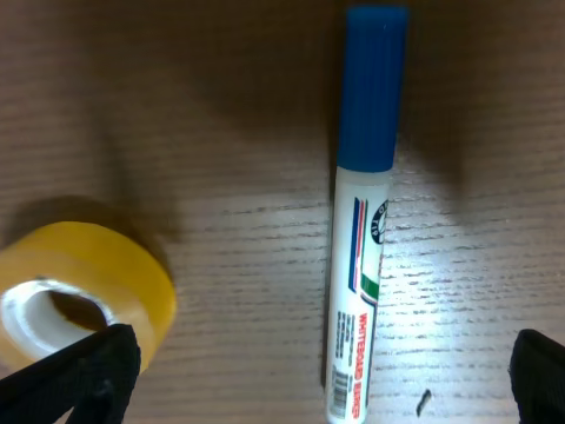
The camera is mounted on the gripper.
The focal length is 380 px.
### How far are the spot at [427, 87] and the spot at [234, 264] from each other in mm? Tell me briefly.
Estimated: 80 mm.

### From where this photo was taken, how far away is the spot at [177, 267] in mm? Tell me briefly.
Roughly 131 mm from the viewpoint.

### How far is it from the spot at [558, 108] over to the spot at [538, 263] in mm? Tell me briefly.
Just about 49 mm.

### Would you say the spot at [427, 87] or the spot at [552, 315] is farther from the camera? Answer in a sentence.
The spot at [552, 315], it's more distant.

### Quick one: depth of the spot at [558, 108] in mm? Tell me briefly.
Roughly 97 mm.

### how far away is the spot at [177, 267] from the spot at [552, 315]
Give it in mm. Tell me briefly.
Around 129 mm.

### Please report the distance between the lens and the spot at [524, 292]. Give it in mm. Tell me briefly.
Approximately 120 mm.

